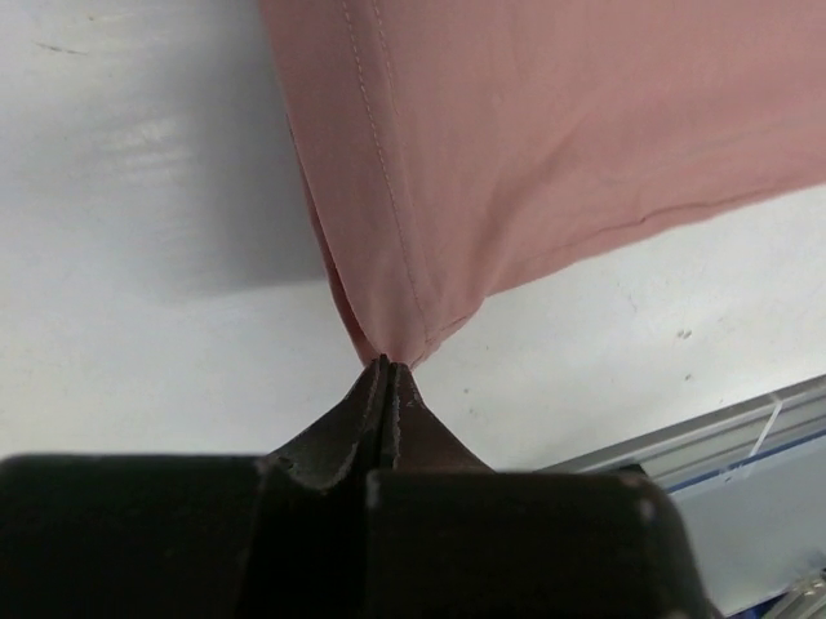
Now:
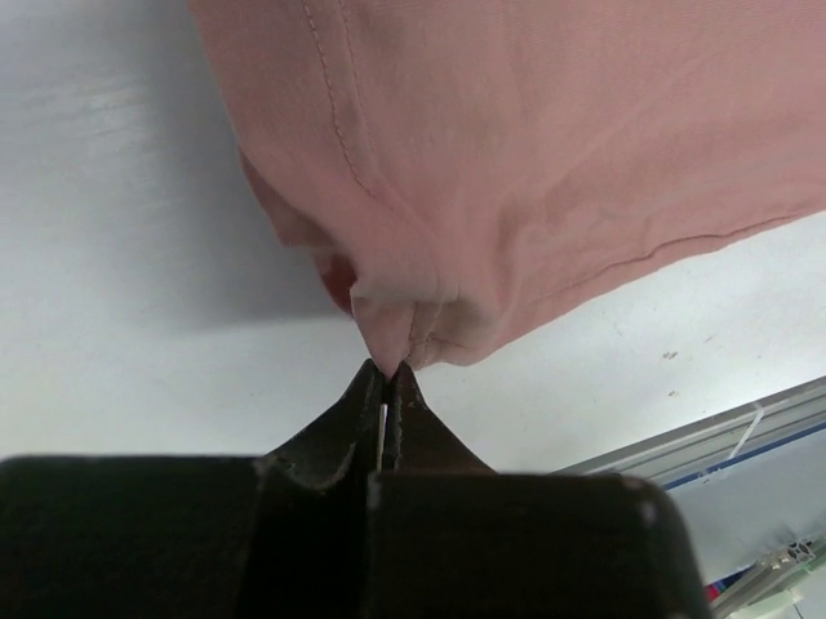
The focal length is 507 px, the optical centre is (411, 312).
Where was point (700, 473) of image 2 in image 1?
[721, 470]
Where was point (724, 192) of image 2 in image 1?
[727, 162]
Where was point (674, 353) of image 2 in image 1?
[688, 333]
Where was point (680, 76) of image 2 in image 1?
[679, 45]
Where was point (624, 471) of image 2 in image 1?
[643, 462]
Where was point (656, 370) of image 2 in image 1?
[670, 350]
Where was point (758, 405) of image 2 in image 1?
[775, 397]
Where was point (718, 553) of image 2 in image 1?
[745, 569]
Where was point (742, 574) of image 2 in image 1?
[774, 602]
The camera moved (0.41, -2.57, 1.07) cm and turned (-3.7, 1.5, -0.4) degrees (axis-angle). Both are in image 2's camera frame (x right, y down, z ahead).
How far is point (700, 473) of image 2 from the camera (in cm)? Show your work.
Match in image 1: (721, 470)
Lens distortion: small
With the camera's turn undone = (721, 470) rotated by (3.7, -1.5, 0.4) degrees = (697, 435)
Disparity in y = 435 - 473 = -38 px
Pixels from centre = 435 - 312 = 123 px
Depth = (focal length * move down - pixels from centre * move ahead) / disparity = (507 * (-2.57) - 123 * 1.07) / (-38) = (-1302.99 - 131.61) / (-38) = -1434.6 / (-38) = 37.8 cm
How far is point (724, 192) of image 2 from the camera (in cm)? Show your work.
Match in image 1: (727, 162)
Lens distortion: small
With the camera's turn undone = (727, 162) rotated by (3.7, -1.5, 0.4) degrees = (716, 131)
Disparity in y = 131 - 192 = -61 px
Pixels from centre = 131 - 312 = -181 px
Depth = (focal length * move down - pixels from centre * move ahead) / disparity = (507 * (-2.57) - (-181) * 1.07) / (-61) = (-1302.99 - (-193.67)) / (-61) = -1109.32 / (-61) = 18.2 cm
